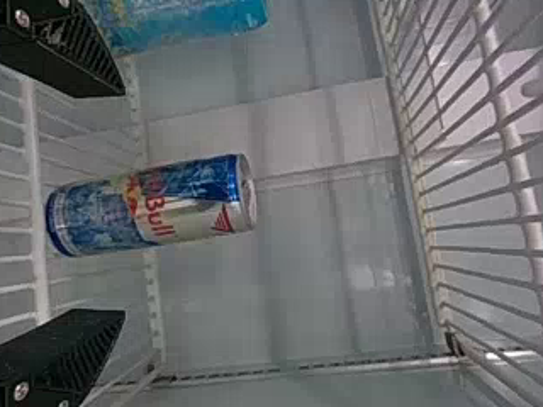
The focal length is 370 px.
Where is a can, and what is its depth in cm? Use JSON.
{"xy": [179, 202], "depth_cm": 22.3}
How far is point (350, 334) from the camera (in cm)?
36.9
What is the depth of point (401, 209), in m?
0.375
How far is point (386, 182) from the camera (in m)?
0.381
